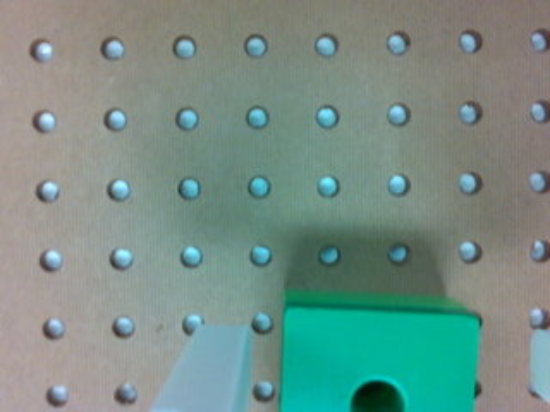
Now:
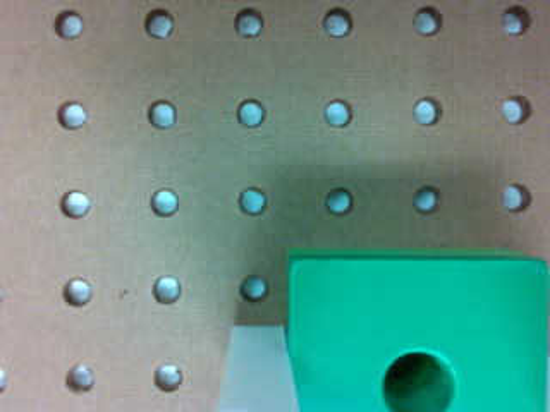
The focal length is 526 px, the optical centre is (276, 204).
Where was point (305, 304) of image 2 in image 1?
[301, 347]
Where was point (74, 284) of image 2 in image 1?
[121, 320]
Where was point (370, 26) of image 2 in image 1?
[353, 118]
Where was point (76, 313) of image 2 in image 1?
[122, 343]
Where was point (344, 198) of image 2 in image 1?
[334, 252]
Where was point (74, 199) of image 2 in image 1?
[121, 254]
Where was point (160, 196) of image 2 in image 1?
[188, 251]
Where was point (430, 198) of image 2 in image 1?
[402, 252]
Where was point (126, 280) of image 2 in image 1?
[161, 318]
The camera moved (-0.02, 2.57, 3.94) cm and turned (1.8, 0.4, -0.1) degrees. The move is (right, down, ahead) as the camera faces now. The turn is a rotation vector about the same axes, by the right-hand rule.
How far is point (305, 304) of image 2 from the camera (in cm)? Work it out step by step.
In image 1: (301, 347)
Lens distortion: small
With the camera's turn undone = (301, 347) rotated by (-1.8, -0.4, 0.1) degrees = (297, 365)
Shift in y = 365 - 304 = 61 px
Pixels from centre = 365 - 204 = 161 px
Depth = (focal length * move down - pixels from centre * move ahead) / shift = (526 * 2.57 - 161 * 3.94) / 61 = (1351.82 - 634.34) / 61 = 717.48 / 61 = 11.8 cm
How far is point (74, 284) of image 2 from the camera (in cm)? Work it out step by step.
In image 1: (121, 320)
Lens distortion: small
With the camera's turn undone = (121, 320) rotated by (-1.8, -0.4, 0.1) degrees = (116, 337)
Shift in y = 337 - 284 = 53 px
Pixels from centre = 337 - 204 = 133 px
Depth = (focal length * move down - pixels from centre * move ahead) / shift = (526 * 2.57 - 133 * 3.94) / 53 = (1351.82 - 524.02) / 53 = 827.8 / 53 = 15.6 cm
